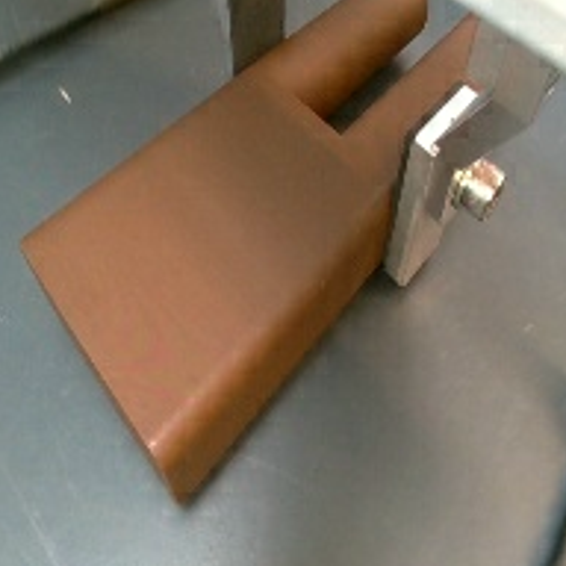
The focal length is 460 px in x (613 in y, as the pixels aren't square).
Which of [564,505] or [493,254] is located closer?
[564,505]

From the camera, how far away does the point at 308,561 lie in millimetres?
104

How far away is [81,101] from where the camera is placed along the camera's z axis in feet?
0.558

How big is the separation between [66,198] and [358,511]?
11.4 cm

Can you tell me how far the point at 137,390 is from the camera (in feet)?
0.337

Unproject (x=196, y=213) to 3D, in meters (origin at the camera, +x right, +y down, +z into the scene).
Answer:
(-0.023, -0.014, 0.125)

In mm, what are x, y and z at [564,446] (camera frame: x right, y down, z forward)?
(72, 31, 116)

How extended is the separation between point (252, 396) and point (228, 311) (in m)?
0.017

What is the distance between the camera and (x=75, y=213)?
124 mm

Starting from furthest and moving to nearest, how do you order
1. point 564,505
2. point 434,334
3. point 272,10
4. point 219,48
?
point 219,48, point 272,10, point 434,334, point 564,505

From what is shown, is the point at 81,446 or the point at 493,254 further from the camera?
the point at 493,254

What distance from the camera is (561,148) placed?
16.5 cm

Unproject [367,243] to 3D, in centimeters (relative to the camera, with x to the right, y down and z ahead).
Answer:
(2.4, -0.8, 13.0)

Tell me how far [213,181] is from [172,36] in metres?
0.084

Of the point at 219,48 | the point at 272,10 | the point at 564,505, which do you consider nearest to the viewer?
the point at 564,505

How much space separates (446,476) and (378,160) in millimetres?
67

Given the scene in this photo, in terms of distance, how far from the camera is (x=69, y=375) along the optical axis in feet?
0.403

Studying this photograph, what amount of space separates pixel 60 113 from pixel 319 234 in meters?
0.107

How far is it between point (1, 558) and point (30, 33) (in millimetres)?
138

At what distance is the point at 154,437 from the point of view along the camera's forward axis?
0.323ft

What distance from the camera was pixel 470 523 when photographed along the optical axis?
108mm

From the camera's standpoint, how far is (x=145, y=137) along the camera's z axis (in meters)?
0.163

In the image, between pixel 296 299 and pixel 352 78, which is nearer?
pixel 296 299
